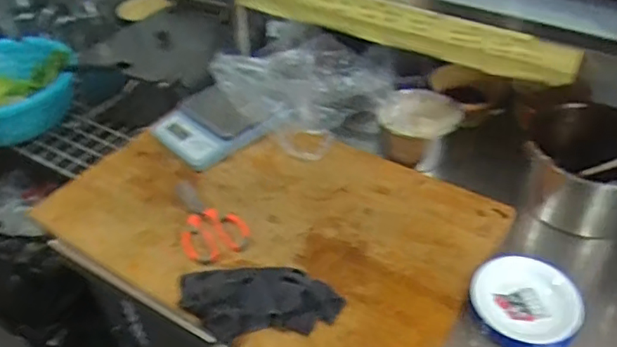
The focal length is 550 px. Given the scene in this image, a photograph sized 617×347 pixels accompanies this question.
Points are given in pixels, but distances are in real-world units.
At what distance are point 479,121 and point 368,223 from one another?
0.34m

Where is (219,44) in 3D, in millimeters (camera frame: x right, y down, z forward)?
(-202, -293, 1258)

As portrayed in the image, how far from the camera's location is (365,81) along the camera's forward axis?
0.96 metres

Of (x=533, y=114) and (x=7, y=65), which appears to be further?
(x=7, y=65)

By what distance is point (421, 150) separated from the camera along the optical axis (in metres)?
0.95

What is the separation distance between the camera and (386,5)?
2.709 feet

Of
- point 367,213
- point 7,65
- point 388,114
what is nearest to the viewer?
point 367,213

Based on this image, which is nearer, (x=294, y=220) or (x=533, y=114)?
(x=294, y=220)

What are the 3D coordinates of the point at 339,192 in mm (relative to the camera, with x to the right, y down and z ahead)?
(51, 32, 927)

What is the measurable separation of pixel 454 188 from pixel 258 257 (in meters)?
0.36

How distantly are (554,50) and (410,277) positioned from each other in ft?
1.23

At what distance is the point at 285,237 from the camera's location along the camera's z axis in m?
0.86

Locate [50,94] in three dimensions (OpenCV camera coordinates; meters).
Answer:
(-0.564, -0.173, 1.210)

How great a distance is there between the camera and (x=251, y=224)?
86.9cm

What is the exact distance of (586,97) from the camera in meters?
0.93

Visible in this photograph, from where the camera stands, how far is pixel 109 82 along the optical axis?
1.20m

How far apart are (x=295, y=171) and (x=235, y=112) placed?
0.15 metres

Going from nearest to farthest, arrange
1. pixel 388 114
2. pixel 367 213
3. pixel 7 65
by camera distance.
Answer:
pixel 367 213 → pixel 388 114 → pixel 7 65

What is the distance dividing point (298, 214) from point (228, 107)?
250 mm

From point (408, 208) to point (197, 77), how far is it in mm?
609

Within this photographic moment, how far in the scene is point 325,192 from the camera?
0.93 m

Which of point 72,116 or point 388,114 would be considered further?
point 72,116

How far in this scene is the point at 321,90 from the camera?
0.97m
